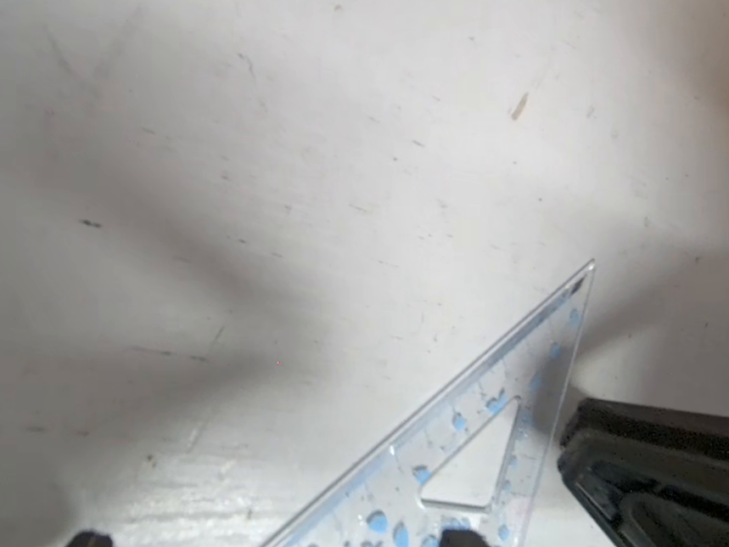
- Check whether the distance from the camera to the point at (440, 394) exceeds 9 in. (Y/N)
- N
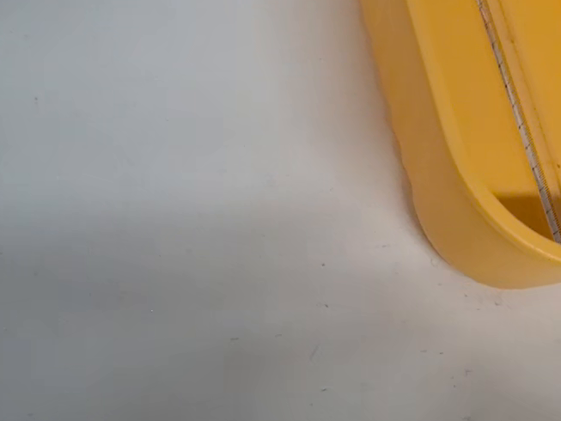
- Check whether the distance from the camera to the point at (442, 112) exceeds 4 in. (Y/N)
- Y
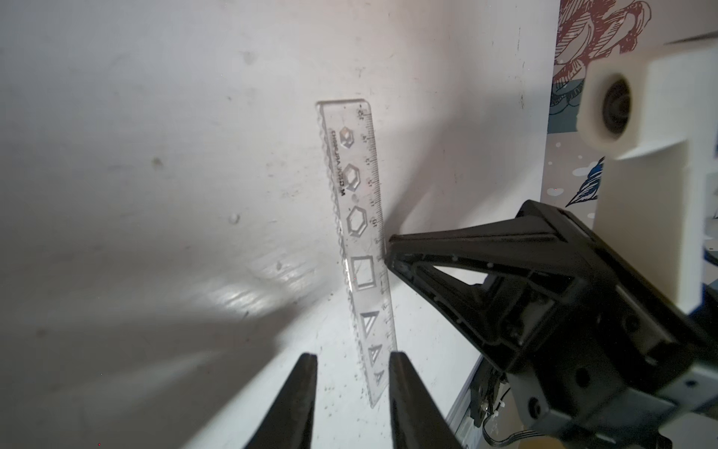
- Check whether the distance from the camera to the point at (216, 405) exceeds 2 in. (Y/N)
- Y
